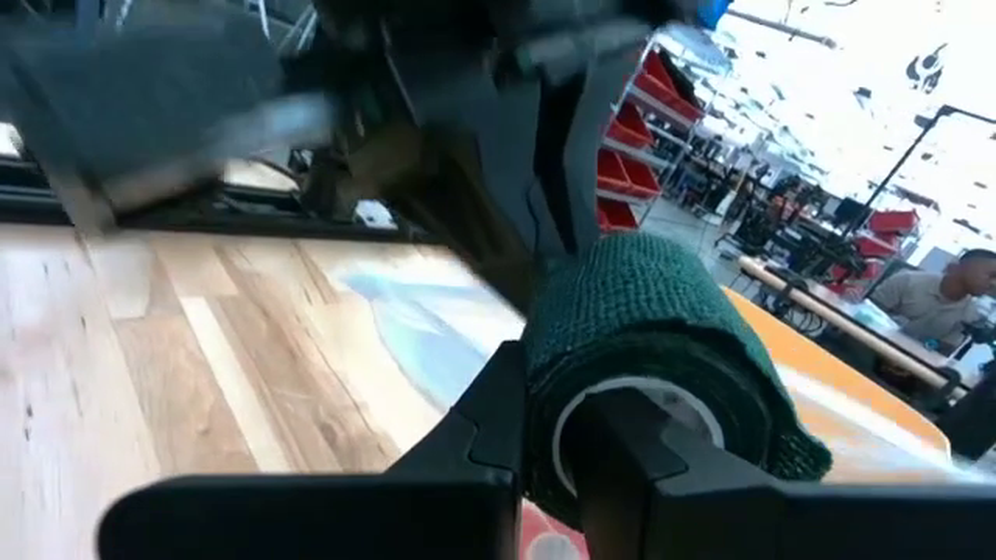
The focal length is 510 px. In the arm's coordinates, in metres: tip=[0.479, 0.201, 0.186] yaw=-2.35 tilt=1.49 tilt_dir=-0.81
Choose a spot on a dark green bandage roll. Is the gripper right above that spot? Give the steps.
Dark green bandage roll: pixel (654, 350)
Spot straight below the gripper: (549, 369)
Error right in the picture ≈ 0.008 m
Error up in the picture ≈ -0.018 m (measured parallel to the ground, though from here the point appears above the landing spot)
Picture right, in the arm's axes = (cos(yaw), sin(yaw)) = (cos(-2.35), sin(-2.35)) = (-0.703, -0.711)
Picture up, in the arm's axes = (-sin(yaw), cos(yaw)) = (0.711, -0.703)
Move = error right × picture right + error up × picture up = 0.008 × (-0.703, -0.711) + (-0.018) × (0.711, -0.703) = (-0.018, 0.007) m
Target = tip + move = (0.479, 0.201) + (-0.018, 0.007) = (0.461, 0.208) m
Distance to move = √((-0.018)² + 0.007²) = 0.019 m
Lined up (within 0.02 m)? 0.019 < 0.02, so yes
